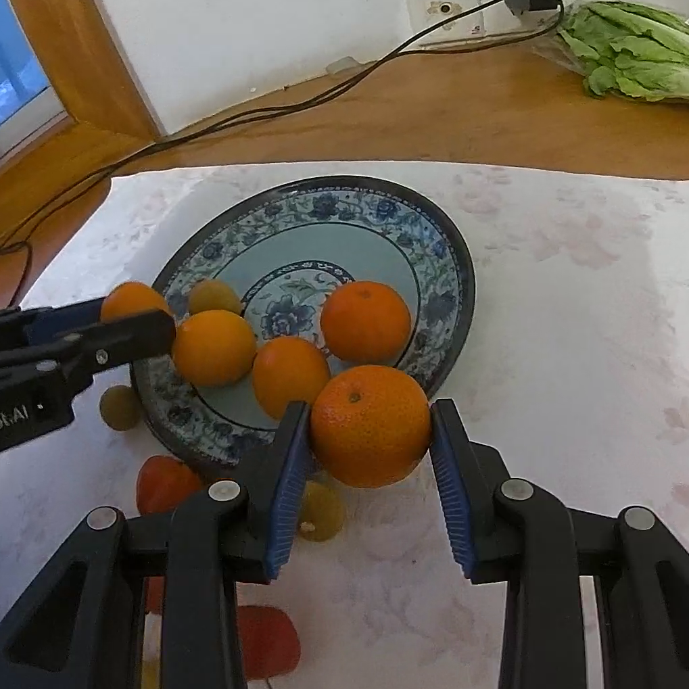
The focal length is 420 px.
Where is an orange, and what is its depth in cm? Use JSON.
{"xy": [370, 416], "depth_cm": 10.4}
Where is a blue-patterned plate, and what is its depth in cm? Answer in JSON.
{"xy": [291, 243], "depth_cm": 23.5}
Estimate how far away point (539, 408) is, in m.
0.151
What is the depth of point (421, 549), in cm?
13.0
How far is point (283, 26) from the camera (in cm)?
39.2
